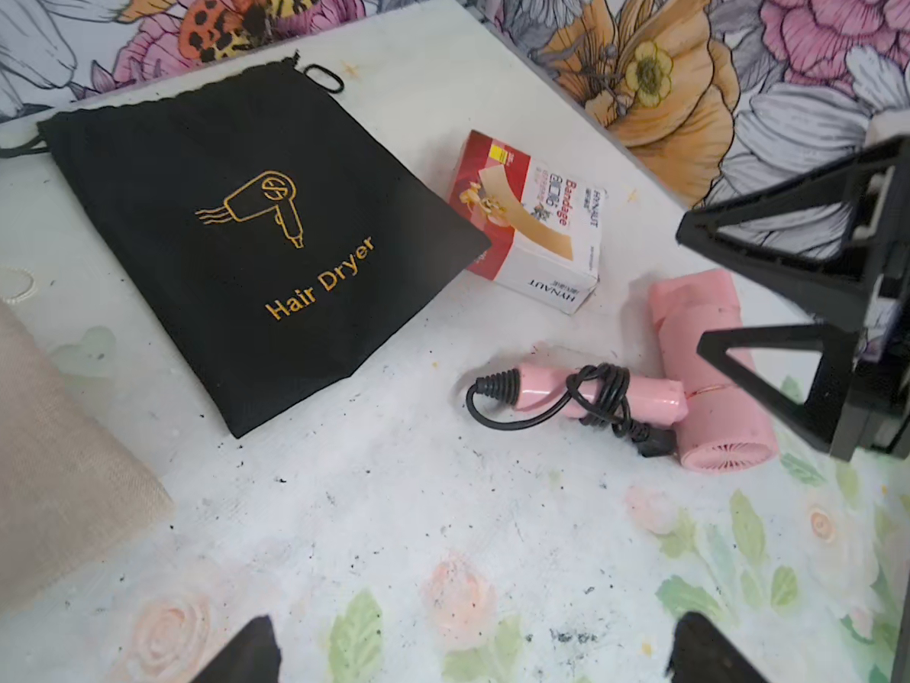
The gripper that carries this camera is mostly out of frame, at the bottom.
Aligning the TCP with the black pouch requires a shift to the left.
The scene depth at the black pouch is 37.6 centimeters.
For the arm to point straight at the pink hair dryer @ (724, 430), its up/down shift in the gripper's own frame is 12.2 centimeters down.
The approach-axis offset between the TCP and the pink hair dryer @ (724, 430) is 24.4 centimeters.
